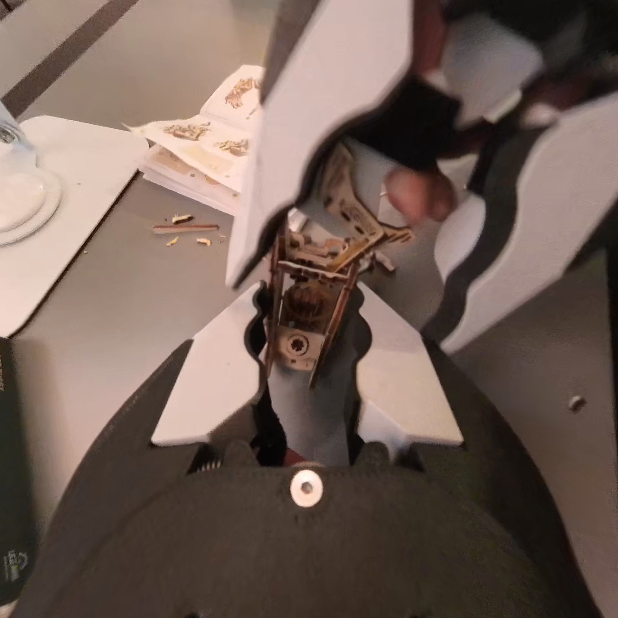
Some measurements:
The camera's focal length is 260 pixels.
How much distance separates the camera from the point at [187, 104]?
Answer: Close to 277 mm.
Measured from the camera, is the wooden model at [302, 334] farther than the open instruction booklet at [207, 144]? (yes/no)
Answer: no
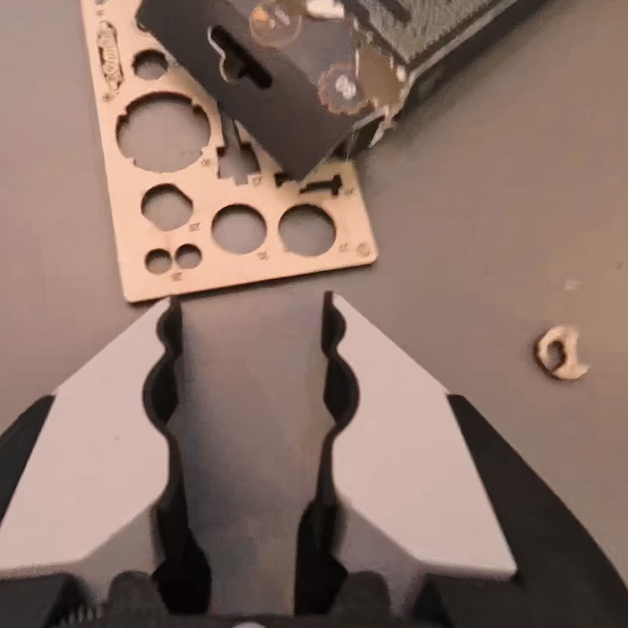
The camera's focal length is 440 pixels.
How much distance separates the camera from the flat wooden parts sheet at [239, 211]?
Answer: Close to 163 mm.
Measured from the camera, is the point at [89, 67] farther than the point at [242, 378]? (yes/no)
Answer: yes
